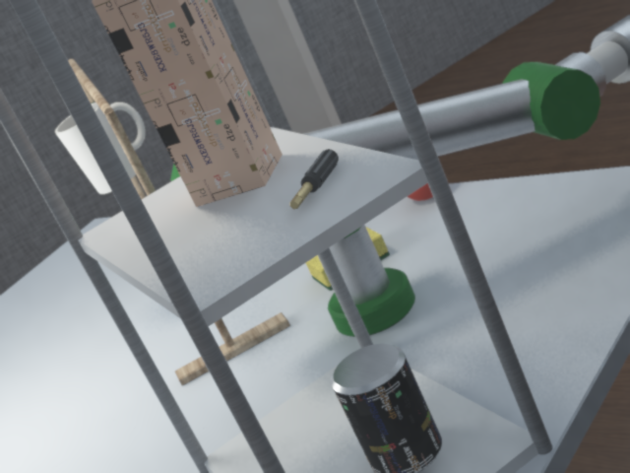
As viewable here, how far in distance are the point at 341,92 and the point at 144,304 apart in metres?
2.761

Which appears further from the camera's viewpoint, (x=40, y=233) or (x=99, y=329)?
(x=40, y=233)

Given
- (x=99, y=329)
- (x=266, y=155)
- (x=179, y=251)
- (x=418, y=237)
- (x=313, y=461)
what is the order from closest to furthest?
(x=179, y=251) < (x=266, y=155) < (x=313, y=461) < (x=418, y=237) < (x=99, y=329)

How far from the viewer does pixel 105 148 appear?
74.3cm

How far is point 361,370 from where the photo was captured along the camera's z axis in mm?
1002

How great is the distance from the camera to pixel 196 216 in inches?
39.10

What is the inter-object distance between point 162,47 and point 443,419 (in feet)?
1.487

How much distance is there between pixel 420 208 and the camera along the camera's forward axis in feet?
5.148

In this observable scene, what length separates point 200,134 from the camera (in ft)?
3.200

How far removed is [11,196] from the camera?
376.4 centimetres

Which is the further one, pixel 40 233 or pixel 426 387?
pixel 40 233

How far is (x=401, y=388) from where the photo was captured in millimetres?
986

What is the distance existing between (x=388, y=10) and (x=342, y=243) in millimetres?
3227

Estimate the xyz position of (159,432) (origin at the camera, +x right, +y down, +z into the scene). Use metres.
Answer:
(-0.188, 0.237, 1.310)

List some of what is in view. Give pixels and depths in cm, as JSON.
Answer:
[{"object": "screwdriver", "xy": [315, 175], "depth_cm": 92.0}]

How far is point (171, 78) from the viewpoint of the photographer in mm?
954

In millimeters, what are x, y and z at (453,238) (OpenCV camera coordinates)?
(115, 2, 902)
